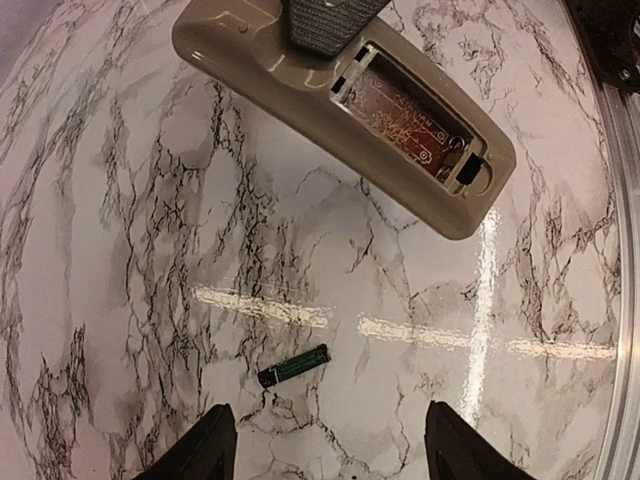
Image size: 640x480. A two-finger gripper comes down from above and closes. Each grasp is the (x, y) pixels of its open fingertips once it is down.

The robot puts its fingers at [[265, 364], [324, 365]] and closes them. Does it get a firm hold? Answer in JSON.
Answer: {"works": false, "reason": "too_narrow"}

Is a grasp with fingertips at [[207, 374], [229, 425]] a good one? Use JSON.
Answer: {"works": false, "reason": "misses"}

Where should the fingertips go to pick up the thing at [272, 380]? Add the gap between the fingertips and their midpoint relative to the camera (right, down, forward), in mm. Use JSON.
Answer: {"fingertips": [[282, 338], [307, 391]], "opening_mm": 34, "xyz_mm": [-18, 67, 183]}

